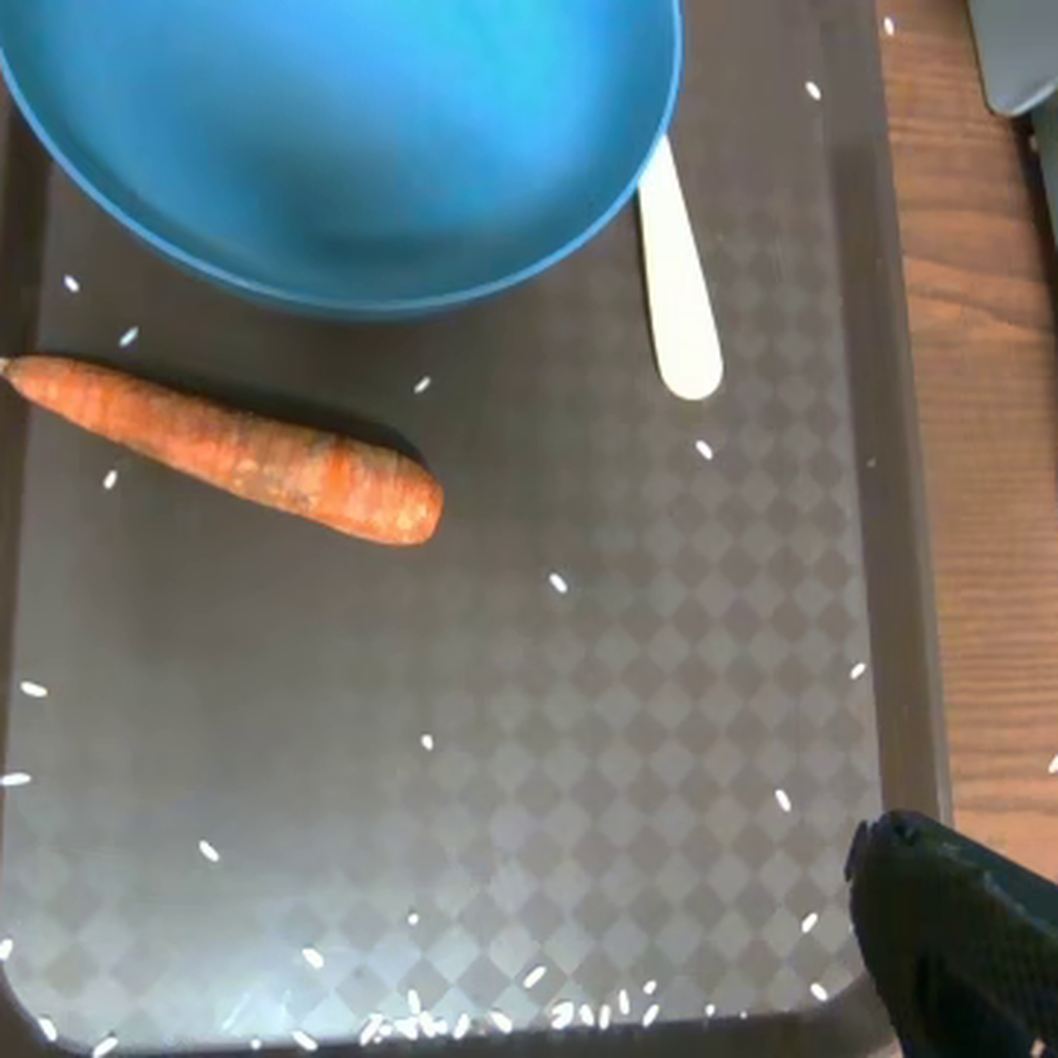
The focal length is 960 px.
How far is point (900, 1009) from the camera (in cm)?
8.4
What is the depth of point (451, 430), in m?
0.303
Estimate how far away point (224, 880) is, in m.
0.268
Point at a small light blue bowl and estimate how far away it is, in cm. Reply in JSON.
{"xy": [368, 151], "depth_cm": 31.3}
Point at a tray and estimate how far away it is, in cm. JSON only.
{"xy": [504, 750], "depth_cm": 28.9}
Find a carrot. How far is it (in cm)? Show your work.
Location: (315, 474)
Edges: (18, 392), (439, 512)
Apparent size = √((439 − 18)² + (512 − 392)²) = 438 px
Actual size ≈ 12.4 cm
Depth = focal length × actual size ÷ apparent size = 960 × 12.4 ÷ 438 = 27.2 cm
